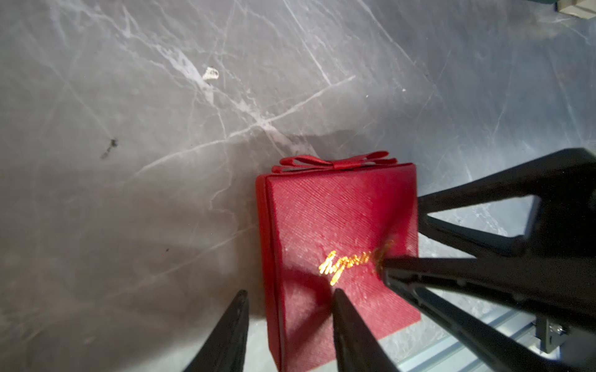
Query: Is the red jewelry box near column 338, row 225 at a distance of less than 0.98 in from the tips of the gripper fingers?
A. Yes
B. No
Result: B
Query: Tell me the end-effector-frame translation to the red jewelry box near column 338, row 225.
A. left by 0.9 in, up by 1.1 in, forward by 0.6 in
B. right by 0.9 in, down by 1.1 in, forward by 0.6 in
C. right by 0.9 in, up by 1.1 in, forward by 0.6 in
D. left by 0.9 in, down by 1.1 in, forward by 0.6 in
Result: C
